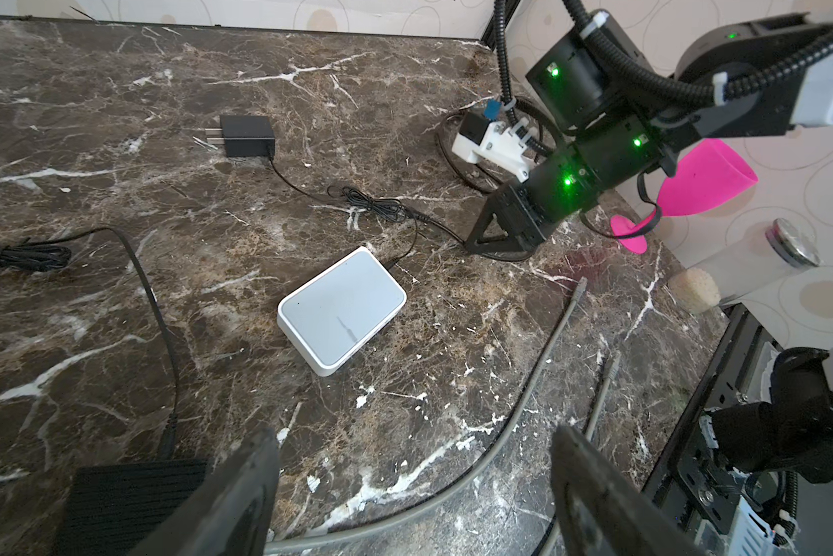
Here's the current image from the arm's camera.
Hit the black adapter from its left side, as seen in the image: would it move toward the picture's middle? yes
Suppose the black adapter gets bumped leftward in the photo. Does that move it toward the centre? no
